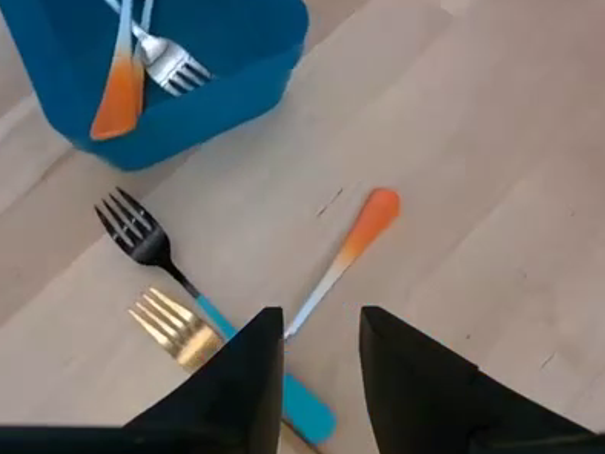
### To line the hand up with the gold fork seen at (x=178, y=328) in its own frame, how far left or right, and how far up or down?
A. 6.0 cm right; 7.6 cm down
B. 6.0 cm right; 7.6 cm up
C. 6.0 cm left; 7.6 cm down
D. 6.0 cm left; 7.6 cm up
C.

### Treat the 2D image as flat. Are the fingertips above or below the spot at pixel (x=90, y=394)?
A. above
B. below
A.

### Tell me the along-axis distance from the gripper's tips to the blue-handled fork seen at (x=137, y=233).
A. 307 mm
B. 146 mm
B.

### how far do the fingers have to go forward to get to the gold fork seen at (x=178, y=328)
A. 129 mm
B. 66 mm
A.

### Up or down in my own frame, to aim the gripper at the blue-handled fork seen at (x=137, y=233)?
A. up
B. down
B.

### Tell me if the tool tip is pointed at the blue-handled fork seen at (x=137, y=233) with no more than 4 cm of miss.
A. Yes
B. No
B.

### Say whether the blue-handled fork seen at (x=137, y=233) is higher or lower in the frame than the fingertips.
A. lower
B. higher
B.

